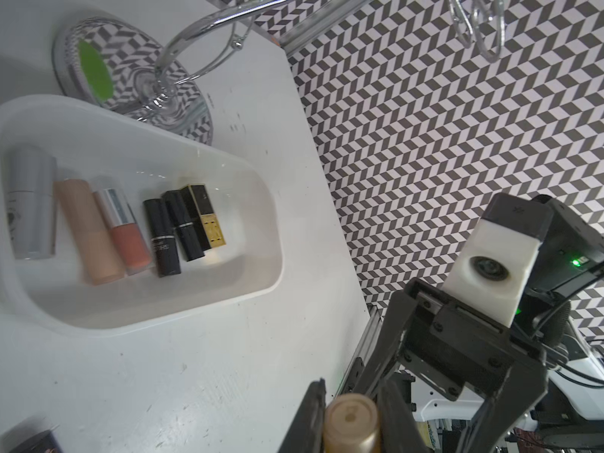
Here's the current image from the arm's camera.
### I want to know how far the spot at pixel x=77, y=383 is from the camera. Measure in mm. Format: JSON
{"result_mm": 229}

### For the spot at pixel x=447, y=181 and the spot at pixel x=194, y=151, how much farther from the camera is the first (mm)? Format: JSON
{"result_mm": 301}

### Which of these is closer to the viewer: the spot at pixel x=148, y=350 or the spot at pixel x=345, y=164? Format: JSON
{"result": "spot at pixel x=148, y=350"}

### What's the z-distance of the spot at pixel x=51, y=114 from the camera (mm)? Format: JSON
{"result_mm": 219}

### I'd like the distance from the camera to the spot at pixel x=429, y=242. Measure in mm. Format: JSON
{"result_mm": 674}

